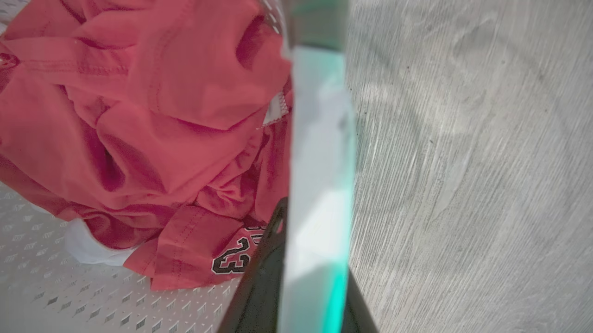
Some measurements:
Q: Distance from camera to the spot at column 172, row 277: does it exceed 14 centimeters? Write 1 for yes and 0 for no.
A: 1
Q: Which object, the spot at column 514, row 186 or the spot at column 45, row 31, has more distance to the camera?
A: spot at column 514, row 186
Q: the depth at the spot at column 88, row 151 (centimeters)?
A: 16.8
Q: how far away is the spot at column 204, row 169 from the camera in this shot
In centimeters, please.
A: 17.4
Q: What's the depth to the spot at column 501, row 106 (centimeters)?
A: 17.7
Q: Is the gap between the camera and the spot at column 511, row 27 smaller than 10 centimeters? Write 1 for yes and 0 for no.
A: 0
